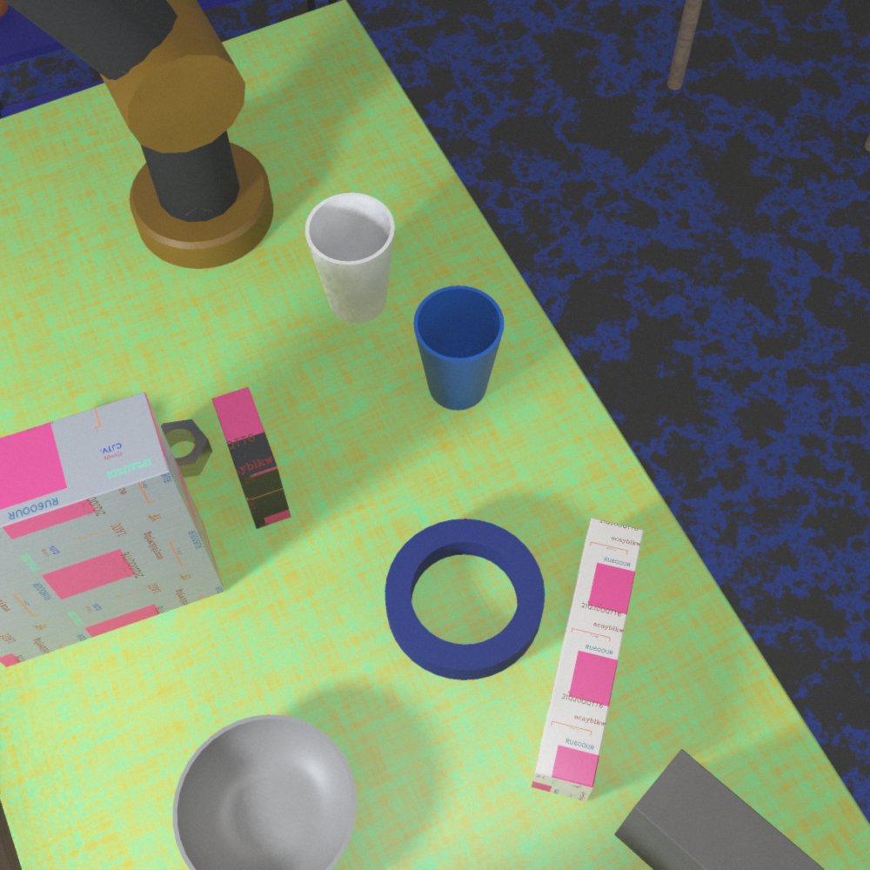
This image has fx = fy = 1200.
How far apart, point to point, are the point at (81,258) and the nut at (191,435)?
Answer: Approx. 8.3 inches
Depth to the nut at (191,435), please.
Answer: Approx. 35.9 inches
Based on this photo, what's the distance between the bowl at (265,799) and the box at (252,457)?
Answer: Approx. 9.0 inches
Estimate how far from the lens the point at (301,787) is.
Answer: Approx. 31.4 inches
